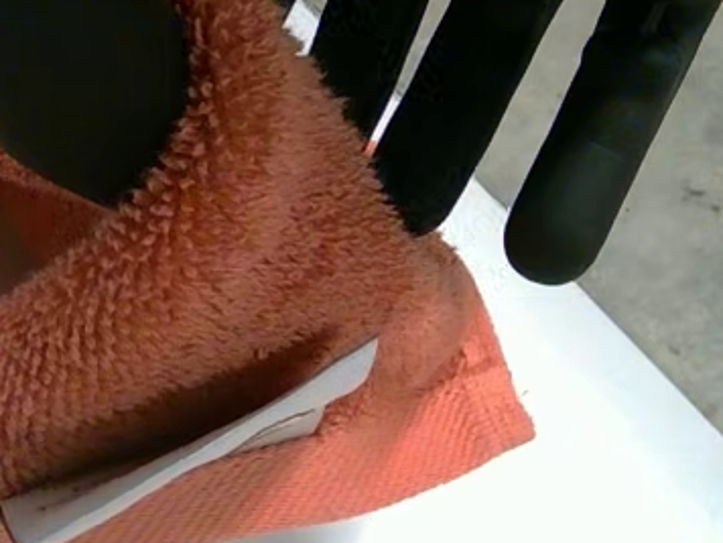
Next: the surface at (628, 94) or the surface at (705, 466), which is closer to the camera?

Closer: the surface at (628, 94)

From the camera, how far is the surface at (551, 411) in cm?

Roughly 39.5 cm.

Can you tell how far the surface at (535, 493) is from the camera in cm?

That's 32.4 cm.

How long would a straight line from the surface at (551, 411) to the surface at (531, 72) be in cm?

Somewhere around 30.1 cm.

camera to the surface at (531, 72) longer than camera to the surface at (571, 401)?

Yes.

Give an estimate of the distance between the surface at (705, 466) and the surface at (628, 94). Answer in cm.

It's about 47.4 cm.

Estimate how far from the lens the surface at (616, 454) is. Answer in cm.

42.1 cm from the camera.

